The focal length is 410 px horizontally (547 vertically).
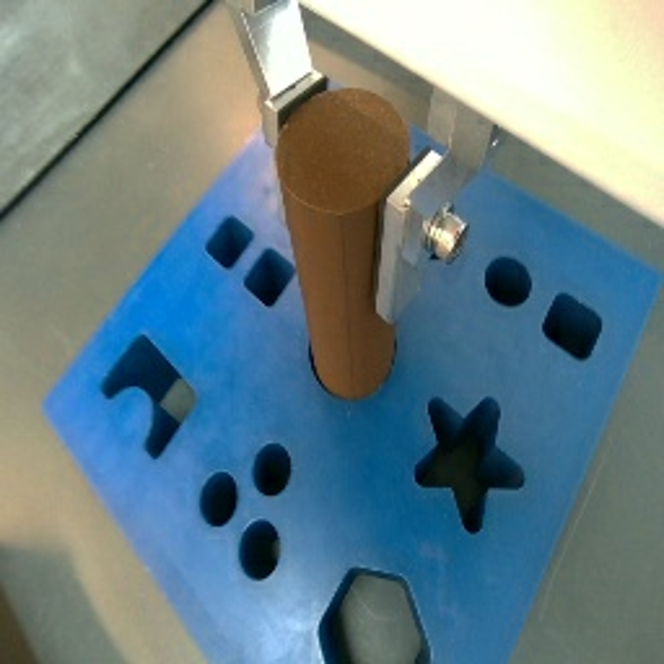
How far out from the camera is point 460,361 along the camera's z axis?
0.636 ft

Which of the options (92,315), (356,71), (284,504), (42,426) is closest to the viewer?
(284,504)

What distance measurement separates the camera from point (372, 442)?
187mm

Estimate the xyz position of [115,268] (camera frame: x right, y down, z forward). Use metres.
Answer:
(-0.160, -0.036, 0.308)

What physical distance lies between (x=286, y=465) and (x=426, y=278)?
10.3 cm

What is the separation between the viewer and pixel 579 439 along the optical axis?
175 mm

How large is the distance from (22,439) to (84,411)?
0.10 metres

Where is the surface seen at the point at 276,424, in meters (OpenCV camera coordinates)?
(-0.023, 0.033, 0.196)

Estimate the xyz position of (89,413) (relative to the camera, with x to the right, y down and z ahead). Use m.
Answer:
(-0.123, 0.032, 0.211)

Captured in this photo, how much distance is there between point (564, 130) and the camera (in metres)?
0.07

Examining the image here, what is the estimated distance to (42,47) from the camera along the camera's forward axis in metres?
0.35

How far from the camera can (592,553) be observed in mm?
203

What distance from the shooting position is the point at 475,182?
228mm

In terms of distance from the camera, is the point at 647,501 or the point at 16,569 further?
the point at 16,569

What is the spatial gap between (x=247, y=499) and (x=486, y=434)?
0.391ft

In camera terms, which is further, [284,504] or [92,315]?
[92,315]

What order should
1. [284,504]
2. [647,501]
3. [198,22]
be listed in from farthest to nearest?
[198,22] → [647,501] → [284,504]

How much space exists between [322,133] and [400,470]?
0.374 ft

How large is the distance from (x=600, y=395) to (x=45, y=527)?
309 mm

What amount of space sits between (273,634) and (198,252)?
0.16 m

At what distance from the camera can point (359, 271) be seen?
0.13 metres

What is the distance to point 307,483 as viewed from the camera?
0.18 m

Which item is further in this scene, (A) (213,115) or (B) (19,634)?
(A) (213,115)
